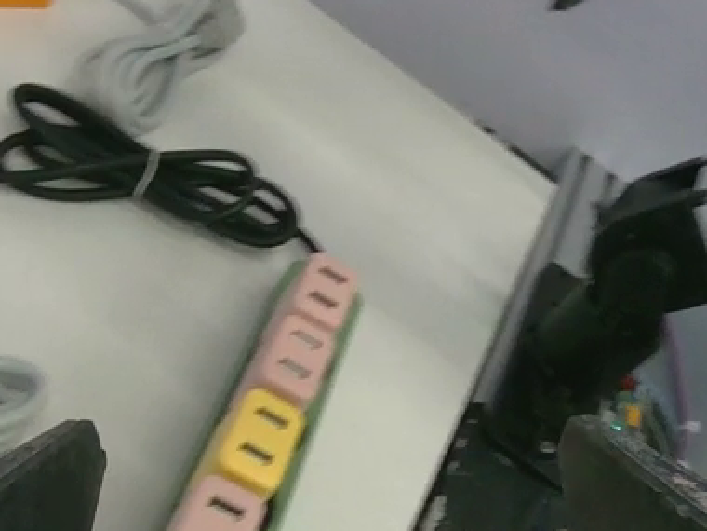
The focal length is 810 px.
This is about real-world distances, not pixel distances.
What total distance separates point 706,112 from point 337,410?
1.610ft

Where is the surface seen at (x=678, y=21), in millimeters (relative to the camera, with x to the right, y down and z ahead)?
(273, -204, 699)

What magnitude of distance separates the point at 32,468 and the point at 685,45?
0.713 metres

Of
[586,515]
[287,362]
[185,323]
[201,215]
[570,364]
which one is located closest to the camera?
[586,515]

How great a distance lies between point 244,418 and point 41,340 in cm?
12.6

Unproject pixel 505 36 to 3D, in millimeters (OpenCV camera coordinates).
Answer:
(137, -206, 753)

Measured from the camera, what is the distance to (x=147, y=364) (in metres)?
0.385

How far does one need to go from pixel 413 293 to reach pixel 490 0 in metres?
0.346

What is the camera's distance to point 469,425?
46.4 cm

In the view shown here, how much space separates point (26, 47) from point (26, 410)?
274 millimetres

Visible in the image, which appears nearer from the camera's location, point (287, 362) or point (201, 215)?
point (287, 362)

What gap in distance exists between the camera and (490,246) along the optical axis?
0.599 m

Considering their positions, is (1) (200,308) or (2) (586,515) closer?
(2) (586,515)

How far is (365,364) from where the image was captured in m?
0.456

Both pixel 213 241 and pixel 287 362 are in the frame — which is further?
pixel 213 241

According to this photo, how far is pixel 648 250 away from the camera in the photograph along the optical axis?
438 mm

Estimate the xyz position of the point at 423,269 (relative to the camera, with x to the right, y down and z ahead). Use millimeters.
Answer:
(46, 4, 541)

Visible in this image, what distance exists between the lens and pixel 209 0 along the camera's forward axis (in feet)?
1.803

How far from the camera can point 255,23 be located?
0.641 metres

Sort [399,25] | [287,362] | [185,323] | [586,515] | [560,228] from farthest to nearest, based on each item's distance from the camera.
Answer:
1. [399,25]
2. [560,228]
3. [185,323]
4. [287,362]
5. [586,515]

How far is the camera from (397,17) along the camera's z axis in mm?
777

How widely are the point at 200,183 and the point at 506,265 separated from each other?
0.811 ft

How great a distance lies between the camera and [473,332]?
0.524 metres
